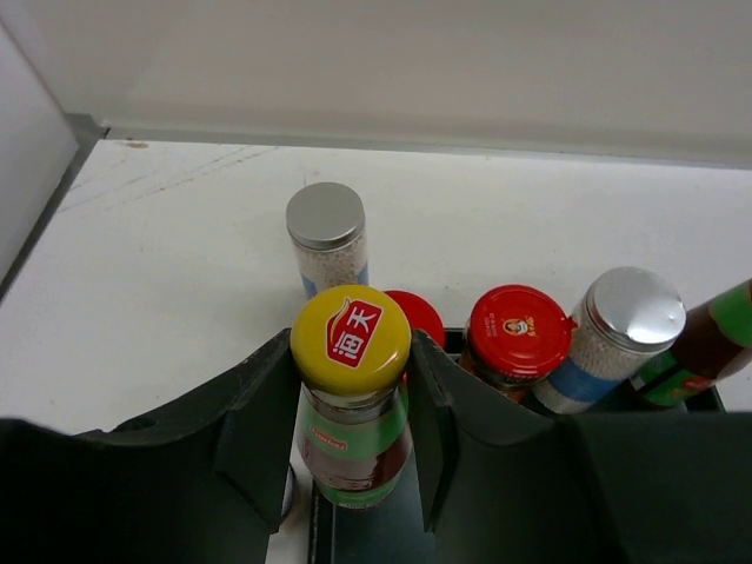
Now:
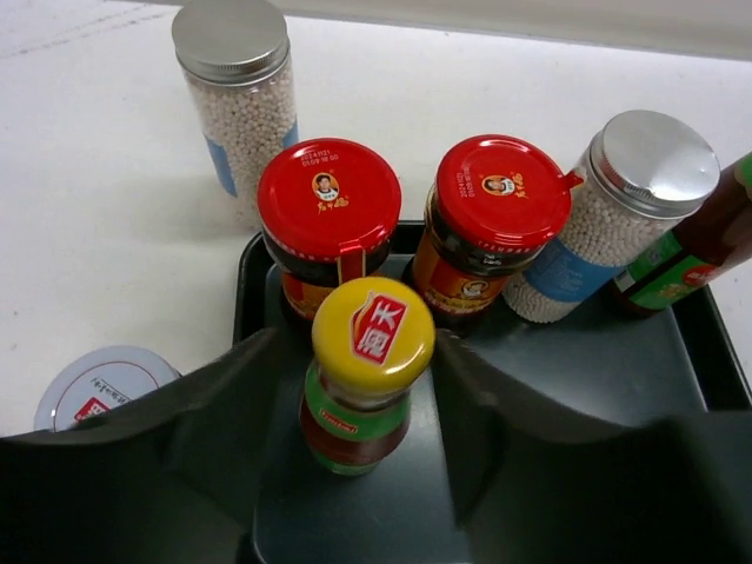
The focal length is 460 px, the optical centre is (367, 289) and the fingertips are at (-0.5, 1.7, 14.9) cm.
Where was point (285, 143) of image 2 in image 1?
[359, 278]
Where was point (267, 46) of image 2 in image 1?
[350, 226]
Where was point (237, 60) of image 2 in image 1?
[329, 237]
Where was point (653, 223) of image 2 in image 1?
[637, 354]
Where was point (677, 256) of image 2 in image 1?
[673, 368]
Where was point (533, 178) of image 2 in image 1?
[542, 320]
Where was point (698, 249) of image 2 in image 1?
[690, 364]
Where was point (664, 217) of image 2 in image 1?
[643, 352]
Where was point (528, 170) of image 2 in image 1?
[539, 314]
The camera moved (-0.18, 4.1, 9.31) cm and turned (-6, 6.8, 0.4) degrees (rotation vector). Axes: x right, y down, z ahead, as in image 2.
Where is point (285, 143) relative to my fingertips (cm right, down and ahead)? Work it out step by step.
Match in image 1: (359, 278)
Lens distortion: small
With the camera's turn undone = (359, 278) rotated by (6, -6.8, -0.4) degrees = (303, 229)
Shift in y = 229 - 143 = 86 px
Pixels from centre = 229 - 289 = -60 px
Depth = (focal length · move down - pixels from centre · move ahead) / shift = (460 · 4.1 - (-60) · 9.31) / 86 = (1886 - (-558.6)) / 86 = 2444.6 / 86 = 28.4 cm
Right of the camera = (x - centre x) · depth / focal length = (285 - 367) · 28.4 / 460 = -5.1 cm
Down from the camera = (y - centre y) · depth / focal length = (143 - 289) · 28.4 / 460 = -9.0 cm
From the fingertips = (right, down, depth) - fingertips = (-5.1, -9.0, 28.4) - (-0.5, 1.7, 14.9) = (-4.6, -10.7, 13.5) cm
Would closing now pinch that exact spot? no
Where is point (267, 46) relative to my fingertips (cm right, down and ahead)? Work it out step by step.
Match in image 1: (350, 226)
Lens distortion: small
With the camera's turn undone = (350, 226) rotated by (6, -6.8, -0.4) degrees = (293, 175)
Shift in y = 175 - 46 = 129 px
Pixels from centre = 175 - 289 = -114 px
Depth = (focal length · move down - pixels from centre · move ahead) / shift = (460 · 4.1 - (-114) · 9.31) / 129 = (1886 - (-1061.34)) / 129 = 2947.34 / 129 = 22.8 cm
Right of the camera = (x - centre x) · depth / focal length = (267 - 367) · 22.8 / 460 = -5.0 cm
Down from the camera = (y - centre y) · depth / focal length = (46 - 289) · 22.8 / 460 = -12.0 cm
From the fingertips = (right, down, depth) - fingertips = (-5.0, -12.0, 22.8) - (-0.5, 1.7, 14.9) = (-4.5, -13.7, 7.9) cm
Would closing now pinch that exact spot? no
